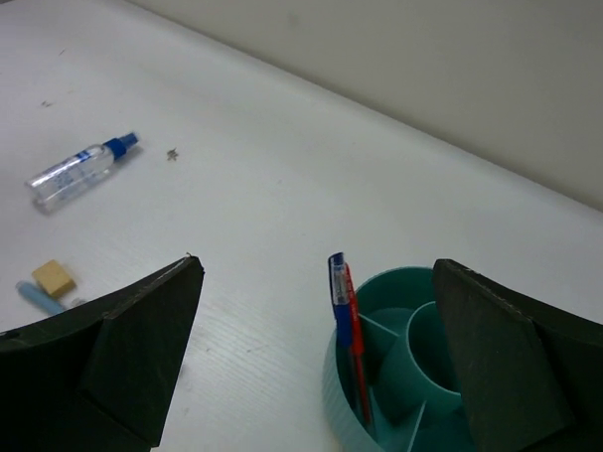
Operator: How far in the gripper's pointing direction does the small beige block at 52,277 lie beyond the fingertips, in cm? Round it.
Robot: 10 cm.
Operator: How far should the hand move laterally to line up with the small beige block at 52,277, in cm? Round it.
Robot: 24 cm to the left.
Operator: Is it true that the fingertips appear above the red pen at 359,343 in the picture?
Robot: Yes.
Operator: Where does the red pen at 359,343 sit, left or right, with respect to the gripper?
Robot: Right.
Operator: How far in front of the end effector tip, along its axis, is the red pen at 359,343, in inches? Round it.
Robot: 1 in.
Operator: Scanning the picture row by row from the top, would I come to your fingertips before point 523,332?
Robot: Yes.
